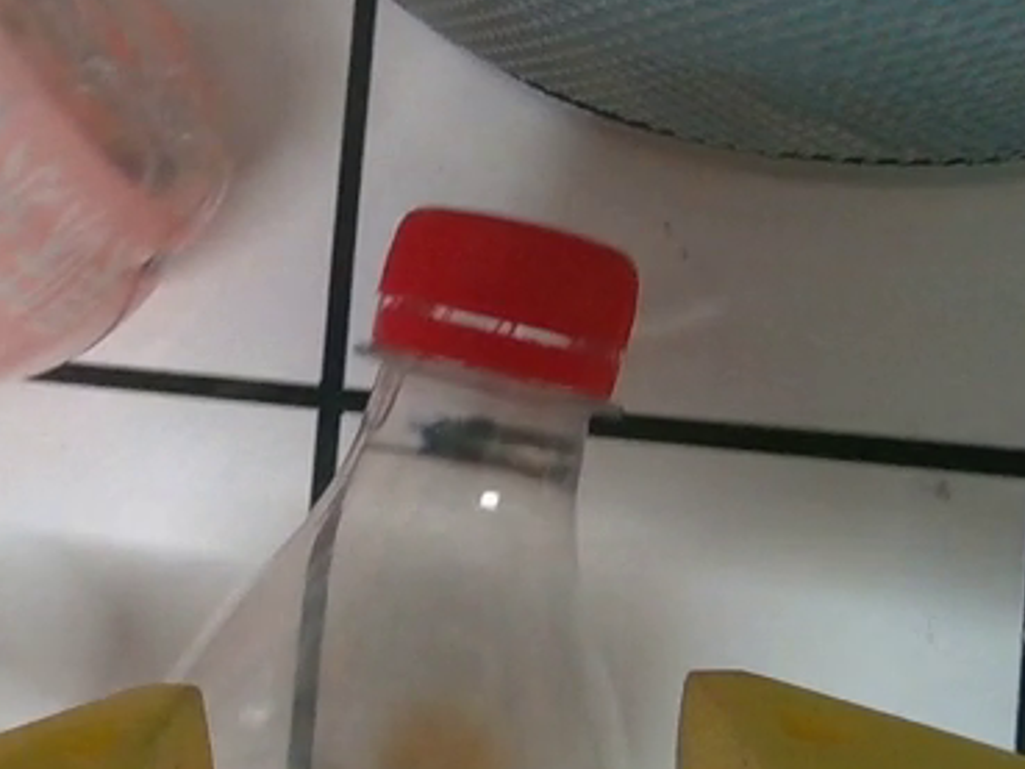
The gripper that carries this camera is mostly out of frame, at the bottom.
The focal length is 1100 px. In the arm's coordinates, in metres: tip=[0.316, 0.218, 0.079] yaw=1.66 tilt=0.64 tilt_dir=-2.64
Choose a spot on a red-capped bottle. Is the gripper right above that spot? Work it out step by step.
Red-capped bottle: at (418, 656)
Going straight down, the gripper lands at: (572, 626)
Offset right in the image ≈ -0.019 m
Offset up in the image ≈ -0.003 m
Image right, in the arm's axes = (cos(yaw), sin(yaw)) = (cos(1.66), sin(1.66)) = (-0.089, 0.996)
Image up, in the arm's axes = (-sin(yaw), cos(yaw)) = (-0.996, -0.089)
Move = offset right * image right + offset up * image up = -0.019 * (-0.089, 0.996) + (-0.003) * (-0.996, -0.089) = (0.005, -0.019) m
New position = tip + move = (0.316, 0.218) + (0.005, -0.019) = (0.321, 0.199) m
Length of the move = sqrt(0.005^2 + (-0.019)^2) = 0.01965 m
Lined up (within 0.02 m)? 0.01965 < 0.02, so yes
